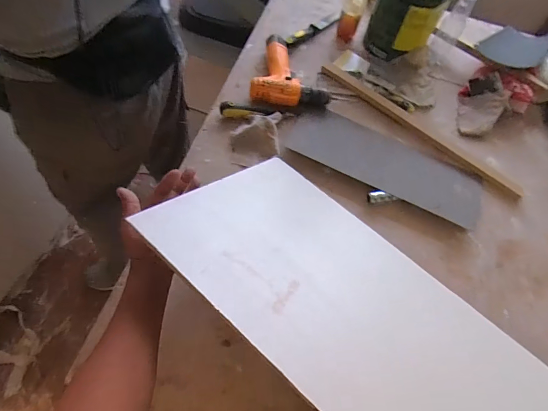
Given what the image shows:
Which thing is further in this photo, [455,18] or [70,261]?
[70,261]

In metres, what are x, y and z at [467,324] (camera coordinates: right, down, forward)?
(0.320, 0.197, 0.580)

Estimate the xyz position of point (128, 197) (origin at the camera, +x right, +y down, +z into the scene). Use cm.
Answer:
(-21.6, -1.2, 52.0)

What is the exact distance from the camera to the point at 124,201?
522 millimetres

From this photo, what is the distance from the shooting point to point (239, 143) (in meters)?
0.760

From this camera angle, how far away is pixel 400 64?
914mm

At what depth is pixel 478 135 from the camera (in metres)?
0.824

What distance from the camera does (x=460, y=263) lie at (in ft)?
2.261

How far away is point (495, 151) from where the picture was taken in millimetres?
810

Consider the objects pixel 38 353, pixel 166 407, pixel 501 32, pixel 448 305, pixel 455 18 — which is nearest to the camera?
pixel 166 407

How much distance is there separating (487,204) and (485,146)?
0.156 metres

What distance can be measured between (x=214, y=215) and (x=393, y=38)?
65.6 centimetres

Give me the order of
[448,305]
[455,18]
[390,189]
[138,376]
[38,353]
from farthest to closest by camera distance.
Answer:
[38,353] → [455,18] → [390,189] → [448,305] → [138,376]

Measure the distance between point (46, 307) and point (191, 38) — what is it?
145.1 cm

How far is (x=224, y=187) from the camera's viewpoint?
60.8 centimetres

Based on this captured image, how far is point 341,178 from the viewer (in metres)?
0.737

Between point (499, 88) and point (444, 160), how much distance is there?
242mm

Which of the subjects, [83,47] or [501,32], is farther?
[501,32]

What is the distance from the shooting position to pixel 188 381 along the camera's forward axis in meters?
0.553

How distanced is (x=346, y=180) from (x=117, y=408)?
0.551m

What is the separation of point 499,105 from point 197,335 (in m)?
0.829

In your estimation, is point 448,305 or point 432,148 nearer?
point 448,305

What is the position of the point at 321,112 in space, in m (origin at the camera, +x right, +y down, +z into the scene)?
(0.111, -0.220, 0.824)
